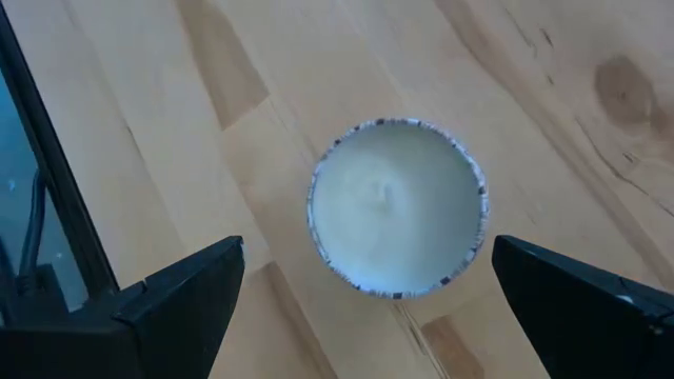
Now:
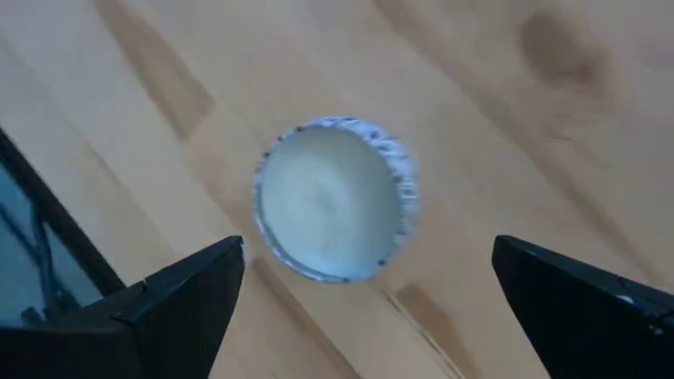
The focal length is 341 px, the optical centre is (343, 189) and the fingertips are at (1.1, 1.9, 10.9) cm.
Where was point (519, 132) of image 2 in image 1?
[585, 168]
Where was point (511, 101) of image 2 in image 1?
[580, 136]
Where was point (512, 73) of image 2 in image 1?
[583, 110]
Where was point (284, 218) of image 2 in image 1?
[334, 217]
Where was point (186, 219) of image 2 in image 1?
[205, 212]
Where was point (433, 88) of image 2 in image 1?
[502, 113]
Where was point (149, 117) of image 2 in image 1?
[194, 100]
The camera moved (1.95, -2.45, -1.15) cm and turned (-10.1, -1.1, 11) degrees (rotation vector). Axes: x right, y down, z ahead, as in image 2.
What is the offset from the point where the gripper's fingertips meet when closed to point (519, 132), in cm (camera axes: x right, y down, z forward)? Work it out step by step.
Same point in image 1: (585, 168)
Lens distortion: small
Corrected for the turn = (585, 168) rotated by (10.1, 1.1, -11) degrees = (590, 56)
Parallax in y = 56 - 132 = -76 px
Pixels from centre = 56 - 189 = -133 px
Depth = (focal length * move down - pixels from centre * move ahead) / parallax = (341 * (-2.45) - (-133) * (-1.15)) / (-76) = (-835.45 - 152.95) / (-76) = -988.4 / (-76) = 13.0 cm
Right of the camera = (x - centre x) * depth / focal length = (519 - 343) * 13.0 / 341 = 6.7 cm
Down from the camera = (y - centre y) * depth / focal length = (132 - 189) * 13.0 / 341 = -2.2 cm
Offset = (right, down, depth) - fingertips = (6.7, -2.2, 13.0) - (1.1, 1.9, 10.9) = (5.6, -4.1, 2.1) cm
Between the fingers? no
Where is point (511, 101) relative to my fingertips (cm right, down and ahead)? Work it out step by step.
Same point in image 1: (580, 136)
Lens distortion: small
Corrected for the turn = (580, 136) rotated by (10.1, 1.1, -11) degrees = (582, 22)
Parallax in y = 22 - 101 = -79 px
Pixels from centre = 22 - 189 = -167 px
Depth = (focal length * move down - pixels from centre * move ahead) / parallax = (341 * (-2.45) - (-167) * (-1.15)) / (-79) = (-835.45 - 192.05) / (-79) = -1027.5 / (-79) = 13.0 cm
Right of the camera = (x - centre x) * depth / focal length = (511 - 343) * 13.0 / 341 = 6.4 cm
Down from the camera = (y - centre y) * depth / focal length = (101 - 189) * 13.0 / 341 = -3.4 cm
Offset = (right, down, depth) - fingertips = (6.4, -3.4, 13.0) - (1.1, 1.9, 10.9) = (5.3, -5.3, 2.1) cm
Between the fingers? no
